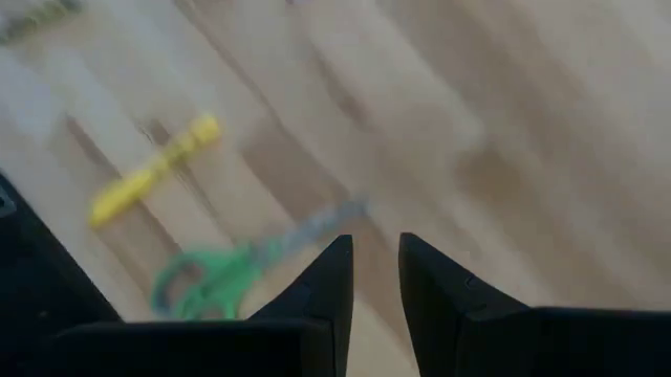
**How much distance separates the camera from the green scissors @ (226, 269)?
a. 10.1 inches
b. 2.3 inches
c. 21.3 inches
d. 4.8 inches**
a

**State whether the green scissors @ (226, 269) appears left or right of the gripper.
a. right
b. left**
b

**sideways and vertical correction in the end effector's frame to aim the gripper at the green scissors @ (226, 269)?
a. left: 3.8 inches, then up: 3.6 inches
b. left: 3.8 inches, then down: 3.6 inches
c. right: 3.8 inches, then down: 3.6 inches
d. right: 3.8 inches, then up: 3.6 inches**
b

